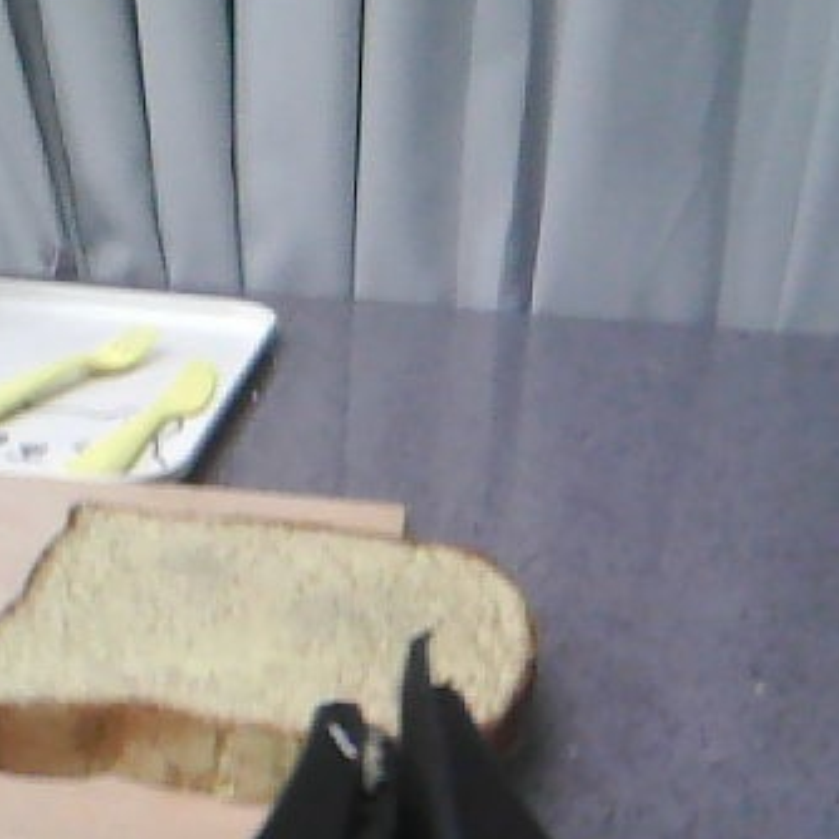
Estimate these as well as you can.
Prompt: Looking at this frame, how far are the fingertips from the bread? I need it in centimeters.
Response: 20.7

